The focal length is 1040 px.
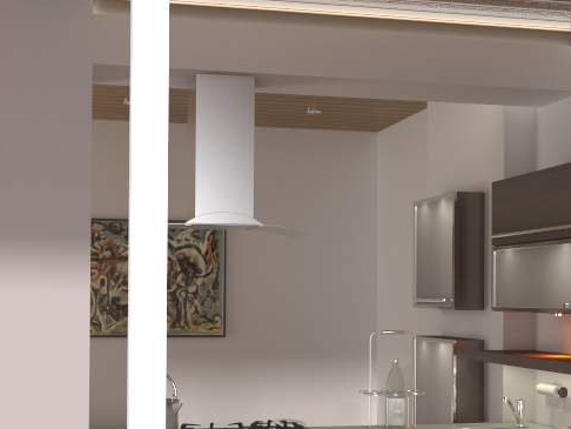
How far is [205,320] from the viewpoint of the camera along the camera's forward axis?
7.15 meters

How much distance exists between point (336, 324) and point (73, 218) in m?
3.55

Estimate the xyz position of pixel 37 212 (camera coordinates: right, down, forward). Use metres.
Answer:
(-0.98, -0.01, 4.10)

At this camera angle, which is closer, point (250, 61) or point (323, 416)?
point (250, 61)

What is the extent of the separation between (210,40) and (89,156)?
2.26ft

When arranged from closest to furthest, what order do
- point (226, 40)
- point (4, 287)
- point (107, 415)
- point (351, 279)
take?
point (4, 287) → point (226, 40) → point (107, 415) → point (351, 279)

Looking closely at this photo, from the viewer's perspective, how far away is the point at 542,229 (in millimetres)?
4263

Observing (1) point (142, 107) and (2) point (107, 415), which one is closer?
(1) point (142, 107)

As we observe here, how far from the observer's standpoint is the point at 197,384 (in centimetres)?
712

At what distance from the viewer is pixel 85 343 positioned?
13.5ft

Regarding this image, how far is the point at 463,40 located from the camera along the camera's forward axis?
15.0 ft

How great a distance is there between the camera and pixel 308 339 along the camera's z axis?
24.0 feet

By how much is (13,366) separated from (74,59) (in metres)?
1.23

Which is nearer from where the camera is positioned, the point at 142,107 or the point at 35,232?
the point at 142,107

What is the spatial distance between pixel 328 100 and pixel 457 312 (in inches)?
62.2

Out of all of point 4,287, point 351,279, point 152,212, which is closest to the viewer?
point 152,212

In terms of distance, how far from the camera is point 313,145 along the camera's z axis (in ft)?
24.4

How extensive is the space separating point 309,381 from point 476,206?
8.11 feet

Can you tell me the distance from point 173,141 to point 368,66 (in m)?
2.98

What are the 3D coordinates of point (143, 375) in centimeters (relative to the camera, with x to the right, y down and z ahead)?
(-11, 12, 77)

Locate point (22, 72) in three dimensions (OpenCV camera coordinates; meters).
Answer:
(-1.03, -0.55, 4.13)

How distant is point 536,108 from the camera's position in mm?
5124

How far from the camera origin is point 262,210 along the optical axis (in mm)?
7318
